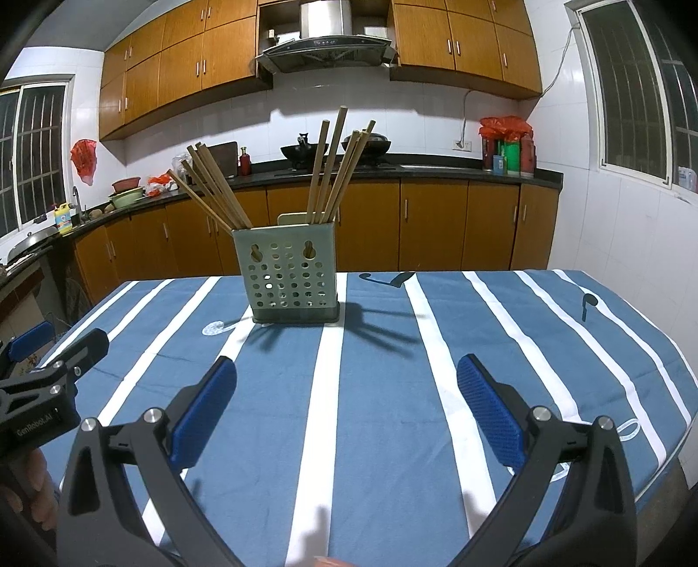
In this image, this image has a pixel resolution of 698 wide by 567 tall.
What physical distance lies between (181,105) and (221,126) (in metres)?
0.411

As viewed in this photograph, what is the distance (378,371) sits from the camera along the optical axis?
28.7 centimetres

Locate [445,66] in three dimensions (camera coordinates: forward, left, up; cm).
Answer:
(120.8, -63.2, 140.5)

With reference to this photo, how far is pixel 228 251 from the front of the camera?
158.8 cm

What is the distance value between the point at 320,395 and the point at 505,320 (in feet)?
0.964

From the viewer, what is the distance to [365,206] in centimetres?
146.7

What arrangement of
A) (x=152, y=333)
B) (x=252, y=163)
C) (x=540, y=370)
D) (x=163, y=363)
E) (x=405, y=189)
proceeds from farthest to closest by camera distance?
(x=252, y=163) → (x=405, y=189) → (x=152, y=333) → (x=163, y=363) → (x=540, y=370)

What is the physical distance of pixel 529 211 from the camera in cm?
141.8

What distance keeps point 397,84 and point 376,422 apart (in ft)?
7.054

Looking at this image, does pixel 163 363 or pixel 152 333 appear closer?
pixel 163 363

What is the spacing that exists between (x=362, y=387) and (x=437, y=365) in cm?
9.3

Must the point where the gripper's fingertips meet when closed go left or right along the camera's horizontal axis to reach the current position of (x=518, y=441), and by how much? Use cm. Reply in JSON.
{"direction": "right", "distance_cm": 4.9}

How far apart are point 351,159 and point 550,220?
186.4cm

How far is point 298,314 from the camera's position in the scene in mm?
374

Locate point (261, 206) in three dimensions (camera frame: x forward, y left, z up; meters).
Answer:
(1.464, 0.501, 0.454)

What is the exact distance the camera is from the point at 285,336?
34.9cm

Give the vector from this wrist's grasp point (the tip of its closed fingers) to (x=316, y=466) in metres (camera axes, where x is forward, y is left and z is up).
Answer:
(0.056, 0.026, -0.115)

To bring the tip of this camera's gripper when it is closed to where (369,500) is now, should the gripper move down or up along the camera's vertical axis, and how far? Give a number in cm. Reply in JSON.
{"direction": "down", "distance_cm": 12.9}

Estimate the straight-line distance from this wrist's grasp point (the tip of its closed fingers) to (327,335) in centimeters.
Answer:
22.5

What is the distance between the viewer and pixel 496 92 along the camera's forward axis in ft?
4.789

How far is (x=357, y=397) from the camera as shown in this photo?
255 millimetres

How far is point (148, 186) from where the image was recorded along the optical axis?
1.735 meters

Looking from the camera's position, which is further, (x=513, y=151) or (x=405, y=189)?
(x=513, y=151)

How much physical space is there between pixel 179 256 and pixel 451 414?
1.902 m

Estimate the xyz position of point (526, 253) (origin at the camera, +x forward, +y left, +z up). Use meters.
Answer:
(1.551, -1.249, 0.213)

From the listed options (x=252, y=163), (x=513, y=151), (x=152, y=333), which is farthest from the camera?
(x=252, y=163)
